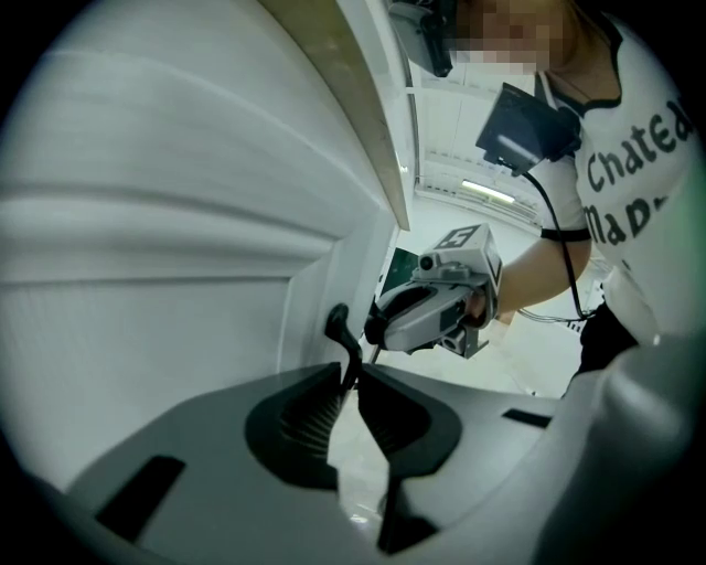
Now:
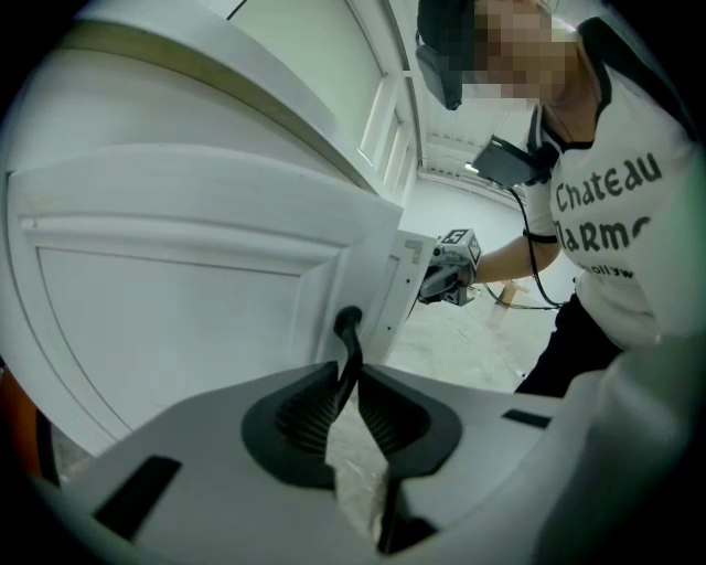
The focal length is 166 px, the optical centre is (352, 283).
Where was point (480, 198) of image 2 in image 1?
[477, 214]
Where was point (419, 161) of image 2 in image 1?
[416, 179]
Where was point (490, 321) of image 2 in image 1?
[493, 338]
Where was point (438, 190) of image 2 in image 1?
[435, 207]
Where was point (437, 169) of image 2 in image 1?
[433, 186]
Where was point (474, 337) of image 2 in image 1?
[481, 355]
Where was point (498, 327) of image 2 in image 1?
[500, 343]
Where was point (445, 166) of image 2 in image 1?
[441, 183]
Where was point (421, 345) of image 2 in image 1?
[432, 369]
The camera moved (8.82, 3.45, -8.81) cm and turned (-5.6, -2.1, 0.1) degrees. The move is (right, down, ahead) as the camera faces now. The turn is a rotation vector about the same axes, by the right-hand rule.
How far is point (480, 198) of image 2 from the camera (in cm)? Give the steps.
In image 1: (477, 214)
Lens distortion: too large to triangulate
Depth ≈ 312.7 cm
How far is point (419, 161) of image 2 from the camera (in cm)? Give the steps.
In image 1: (416, 179)
Lens distortion: too large to triangulate
Depth ≈ 319.2 cm
